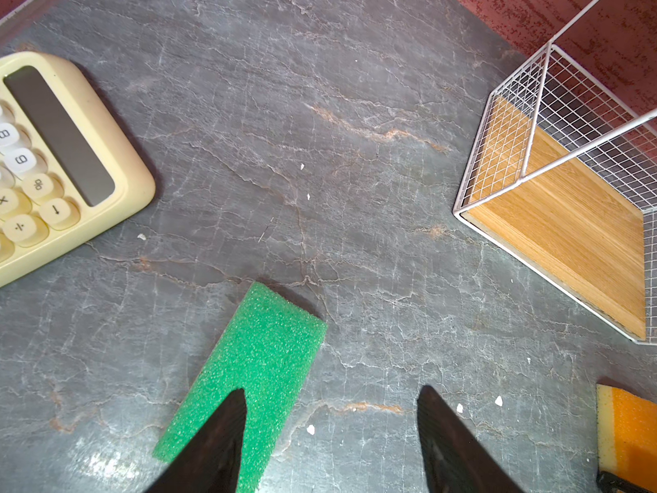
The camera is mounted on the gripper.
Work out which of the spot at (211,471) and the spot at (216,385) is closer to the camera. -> the spot at (211,471)
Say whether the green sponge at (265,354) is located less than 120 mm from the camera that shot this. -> nope
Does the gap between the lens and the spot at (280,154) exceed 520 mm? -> nope
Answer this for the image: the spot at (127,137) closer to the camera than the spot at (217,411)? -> nope
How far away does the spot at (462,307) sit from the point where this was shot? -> about 288 mm
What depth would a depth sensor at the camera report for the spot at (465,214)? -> about 301 mm
